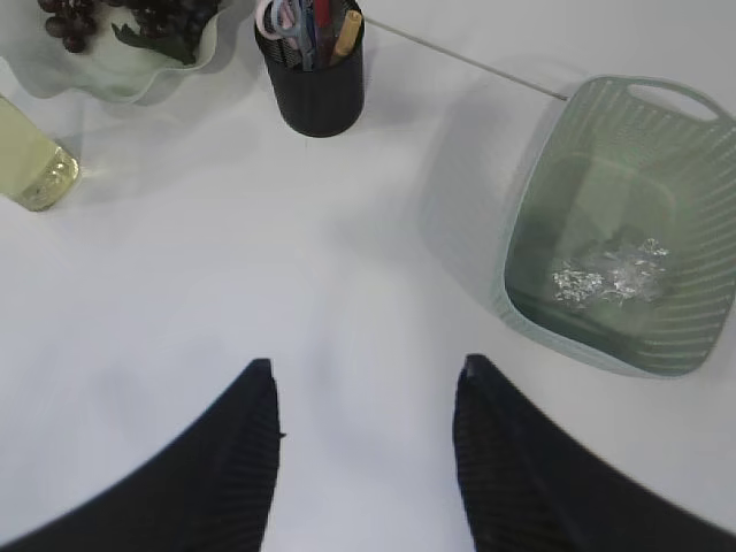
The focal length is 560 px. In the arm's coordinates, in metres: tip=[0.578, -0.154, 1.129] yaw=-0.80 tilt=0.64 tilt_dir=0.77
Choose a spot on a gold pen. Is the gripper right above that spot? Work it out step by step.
Gold pen: at (353, 20)
Spot straight below the gripper: (358, 373)
Error right in the picture ≈ -0.002 m
Error up in the picture ≈ 0.246 m
Picture right, in the arm's axes = (cos(yaw), sin(yaw)) = (cos(-0.80), sin(-0.80)) = (0.697, -0.717)
Picture up, in the arm's axes = (-sin(yaw), cos(yaw)) = (0.717, 0.697)
Move = error right × picture right + error up × picture up = -0.002 × (0.697, -0.717) + 0.246 × (0.717, 0.697) = (0.175, 0.173) m
Target = tip + move = (0.578, -0.154) + (0.175, 0.173) = (0.753, 0.019) m
Length of the move = √(0.175² + 0.173²) = 0.246 m
Lined up (within 0.02 m)? 0.246 ≥ 0.02, so no
